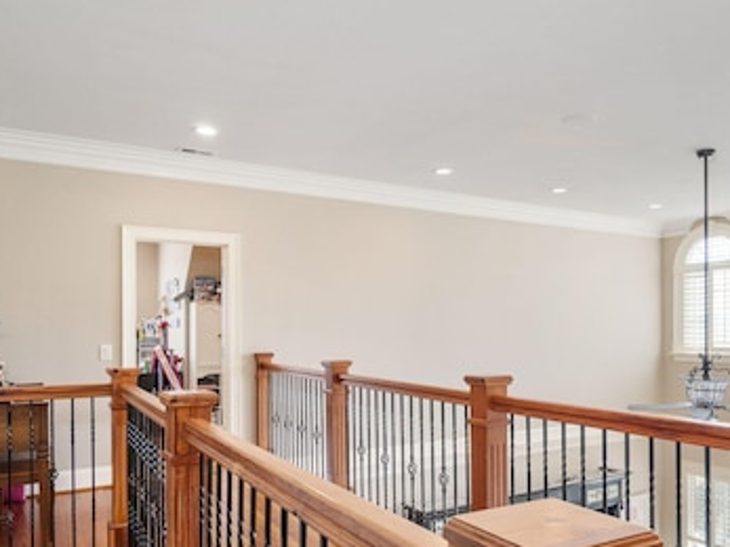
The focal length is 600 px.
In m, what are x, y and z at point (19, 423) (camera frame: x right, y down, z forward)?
(-1.92, 0.86, 3.50)

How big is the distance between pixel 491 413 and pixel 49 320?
3360mm

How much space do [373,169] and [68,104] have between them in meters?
2.32

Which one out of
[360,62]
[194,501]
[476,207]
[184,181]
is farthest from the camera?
[476,207]

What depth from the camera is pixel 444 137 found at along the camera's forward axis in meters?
4.52

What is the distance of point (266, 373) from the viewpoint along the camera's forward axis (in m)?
5.08

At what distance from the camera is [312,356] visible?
544 cm

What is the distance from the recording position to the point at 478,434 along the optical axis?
113 inches

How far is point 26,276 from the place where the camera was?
14.8ft

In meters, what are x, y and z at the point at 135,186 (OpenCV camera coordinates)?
(-1.74, -0.64, 4.92)

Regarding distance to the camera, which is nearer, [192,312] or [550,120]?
[550,120]

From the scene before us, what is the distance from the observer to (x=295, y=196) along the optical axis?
5517 millimetres

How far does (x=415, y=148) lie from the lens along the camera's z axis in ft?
15.6

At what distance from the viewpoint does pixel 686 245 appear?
25.3 feet

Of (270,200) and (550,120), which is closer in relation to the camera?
(550,120)

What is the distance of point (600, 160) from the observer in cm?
505

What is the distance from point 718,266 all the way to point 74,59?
7128mm

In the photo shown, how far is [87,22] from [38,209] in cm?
199

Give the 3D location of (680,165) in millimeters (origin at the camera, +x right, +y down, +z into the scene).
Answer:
(2772, -935, 5110)

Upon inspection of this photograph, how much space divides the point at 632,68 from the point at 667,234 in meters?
5.33

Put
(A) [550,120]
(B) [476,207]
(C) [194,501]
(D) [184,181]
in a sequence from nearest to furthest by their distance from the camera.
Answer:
(C) [194,501]
(A) [550,120]
(D) [184,181]
(B) [476,207]

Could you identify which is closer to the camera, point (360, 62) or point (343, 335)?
point (360, 62)

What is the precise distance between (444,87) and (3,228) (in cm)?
319
